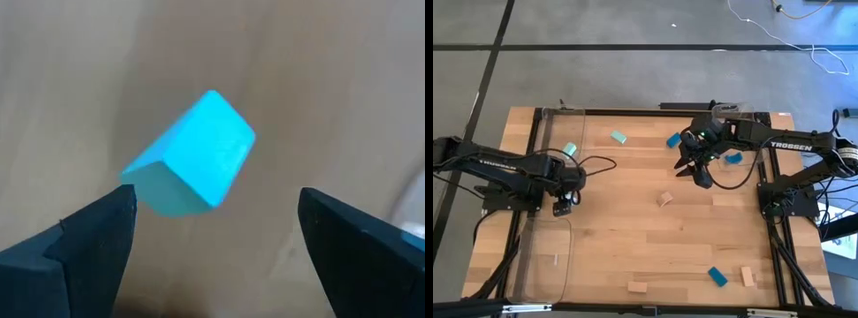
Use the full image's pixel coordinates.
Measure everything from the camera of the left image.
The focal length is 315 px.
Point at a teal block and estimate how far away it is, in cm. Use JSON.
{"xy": [189, 158], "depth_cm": 11.3}
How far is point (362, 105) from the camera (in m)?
0.137
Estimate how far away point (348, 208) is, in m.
0.085
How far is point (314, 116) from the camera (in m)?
0.137
